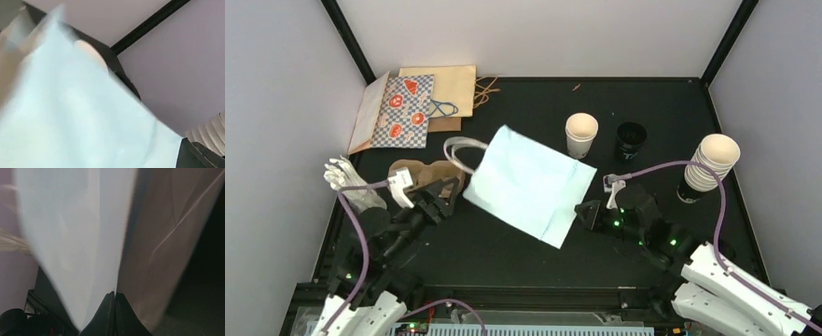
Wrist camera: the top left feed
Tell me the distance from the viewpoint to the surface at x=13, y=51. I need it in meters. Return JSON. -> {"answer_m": 0.235}
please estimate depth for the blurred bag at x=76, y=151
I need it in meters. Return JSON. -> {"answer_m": 0.267}
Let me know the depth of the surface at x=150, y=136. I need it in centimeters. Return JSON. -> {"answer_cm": 37.1}
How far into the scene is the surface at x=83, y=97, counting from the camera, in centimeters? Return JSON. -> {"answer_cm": 29.3}
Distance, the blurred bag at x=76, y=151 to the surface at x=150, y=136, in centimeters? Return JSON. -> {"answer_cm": 12.9}
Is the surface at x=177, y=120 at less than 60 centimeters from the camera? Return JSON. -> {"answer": false}
